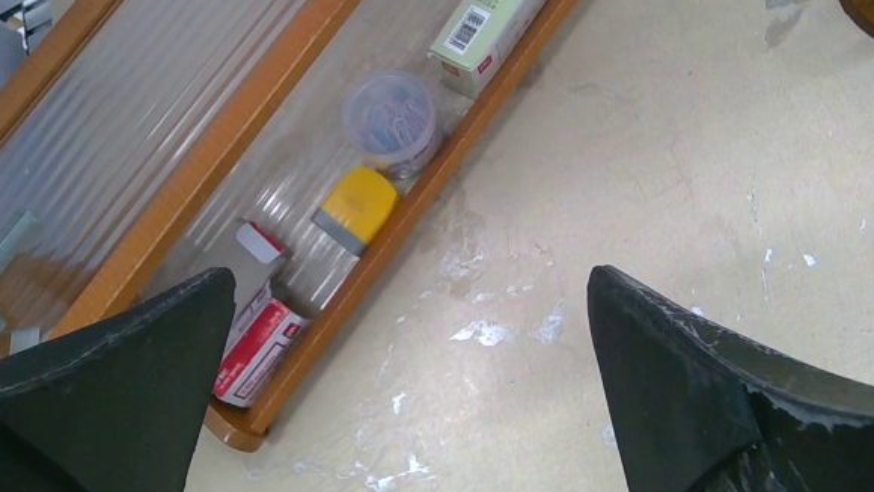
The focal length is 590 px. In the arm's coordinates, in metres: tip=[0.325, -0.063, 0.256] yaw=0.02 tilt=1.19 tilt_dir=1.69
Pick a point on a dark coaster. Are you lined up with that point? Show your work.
Dark coaster: pixel (871, 2)
Going straight down, the gripper lands at: (519, 349)
Offset right in the picture ≈ 0.235 m
Offset up in the picture ≈ 0.204 m
Picture right, in the arm's axes = (cos(yaw), sin(yaw)) = (cos(0.02), sin(0.02)) = (1.000, 0.020)
Picture up, in the arm's axes = (-sin(yaw), cos(yaw)) = (-0.020, 1.000)
Move = offset right · picture right + offset up · picture up = 0.235 · (1.000, 0.020) + 0.204 · (-0.020, 1.000) = (0.231, 0.209) m
New position = tip + move = (0.325, -0.063) + (0.231, 0.209) = (0.556, 0.146) m
Distance to move = √(0.231² + 0.209²) = 0.312 m
Lined up (within 0.02 m)? 0.312 ≥ 0.02, so no
